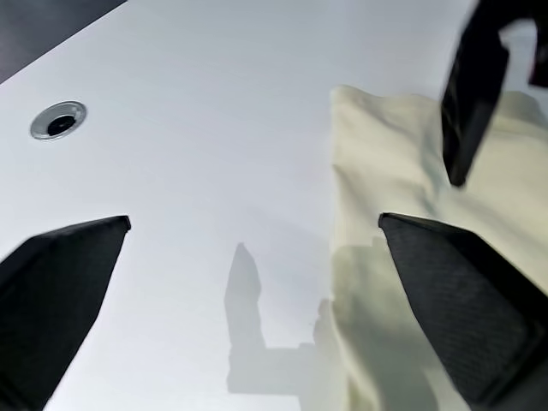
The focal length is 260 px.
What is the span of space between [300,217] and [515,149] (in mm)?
189

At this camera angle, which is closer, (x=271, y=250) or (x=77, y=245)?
(x=77, y=245)

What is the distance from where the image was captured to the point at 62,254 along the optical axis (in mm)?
67

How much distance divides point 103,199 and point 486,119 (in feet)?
0.925

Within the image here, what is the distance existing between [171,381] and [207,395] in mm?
25

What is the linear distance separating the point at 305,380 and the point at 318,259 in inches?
3.00

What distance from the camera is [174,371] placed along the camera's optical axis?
0.161 m

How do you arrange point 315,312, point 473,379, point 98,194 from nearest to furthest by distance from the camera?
point 473,379, point 315,312, point 98,194

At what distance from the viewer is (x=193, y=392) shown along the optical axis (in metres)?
0.154

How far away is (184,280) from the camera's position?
0.192 metres

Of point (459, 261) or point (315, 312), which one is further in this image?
point (315, 312)

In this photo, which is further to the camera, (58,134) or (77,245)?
(58,134)

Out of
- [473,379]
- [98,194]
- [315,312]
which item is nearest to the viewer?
[473,379]

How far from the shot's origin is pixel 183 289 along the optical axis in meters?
0.188

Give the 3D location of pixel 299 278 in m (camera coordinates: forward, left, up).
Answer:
(0.183, -0.018, -0.043)

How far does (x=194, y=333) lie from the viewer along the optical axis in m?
0.171

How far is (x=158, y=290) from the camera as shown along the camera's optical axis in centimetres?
19.0

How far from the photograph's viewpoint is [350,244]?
19.0cm

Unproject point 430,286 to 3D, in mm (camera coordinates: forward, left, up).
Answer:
(74, -44, -20)

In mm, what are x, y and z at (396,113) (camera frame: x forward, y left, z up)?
(250, -118, 100)

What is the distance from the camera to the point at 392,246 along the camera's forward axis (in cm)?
9.5

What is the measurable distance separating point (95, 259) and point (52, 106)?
0.329 meters

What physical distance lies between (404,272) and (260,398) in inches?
4.58
